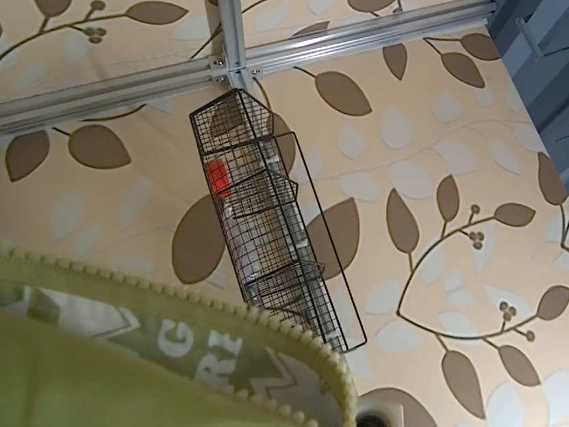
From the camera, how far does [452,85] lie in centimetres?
87.3

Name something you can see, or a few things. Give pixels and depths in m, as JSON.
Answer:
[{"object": "zipper", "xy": [102, 273], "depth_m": 0.124}]

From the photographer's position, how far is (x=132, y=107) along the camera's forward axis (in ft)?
2.768

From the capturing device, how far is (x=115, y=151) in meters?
0.820

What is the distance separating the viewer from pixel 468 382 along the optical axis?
2.290 ft

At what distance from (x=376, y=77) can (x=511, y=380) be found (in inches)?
22.34

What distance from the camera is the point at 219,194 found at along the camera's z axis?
660 millimetres

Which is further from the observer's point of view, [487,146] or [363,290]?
[487,146]

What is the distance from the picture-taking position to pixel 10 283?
0.407 ft

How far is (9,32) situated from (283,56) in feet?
1.303

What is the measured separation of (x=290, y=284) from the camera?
70.5cm

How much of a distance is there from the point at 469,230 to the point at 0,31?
0.743m

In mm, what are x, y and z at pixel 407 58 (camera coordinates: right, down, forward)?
(249, -286, 890)

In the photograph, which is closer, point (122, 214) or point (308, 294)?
point (308, 294)

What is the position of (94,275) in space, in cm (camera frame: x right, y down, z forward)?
(-4.6, 1.5, 12.4)

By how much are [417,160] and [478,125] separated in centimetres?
15.1

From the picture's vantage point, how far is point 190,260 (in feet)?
2.509

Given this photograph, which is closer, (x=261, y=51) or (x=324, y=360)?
(x=324, y=360)
